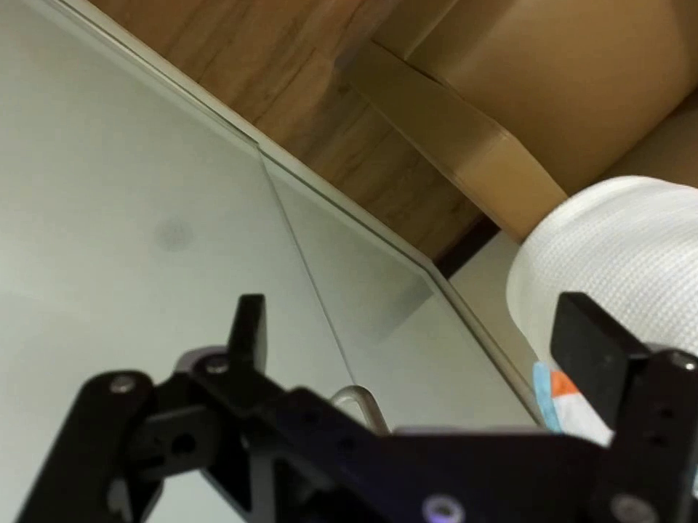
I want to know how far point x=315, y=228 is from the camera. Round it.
The camera is 43 in from point x=315, y=228.
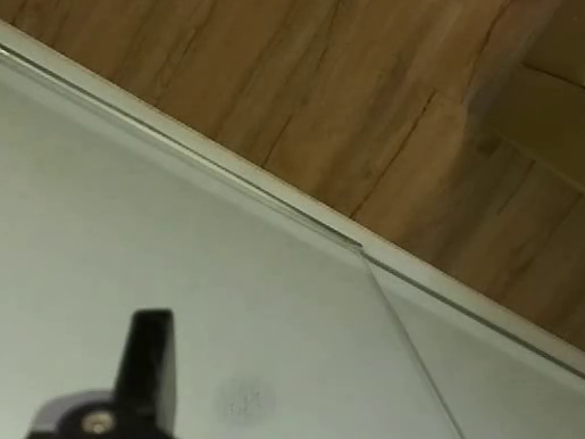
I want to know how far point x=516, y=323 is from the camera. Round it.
The camera is 52 in from point x=516, y=323.
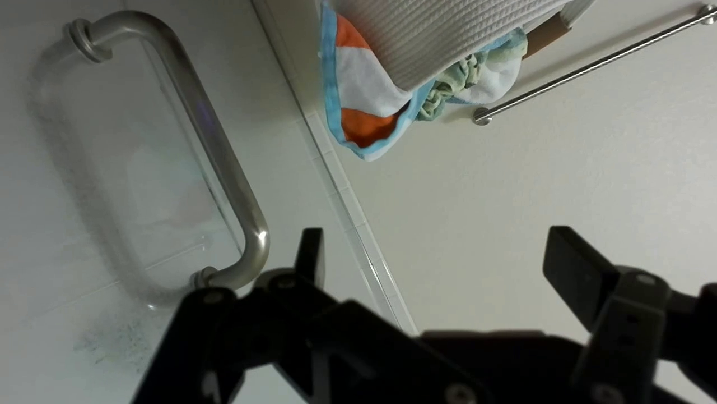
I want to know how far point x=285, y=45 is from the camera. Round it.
The camera is 43 in from point x=285, y=45.
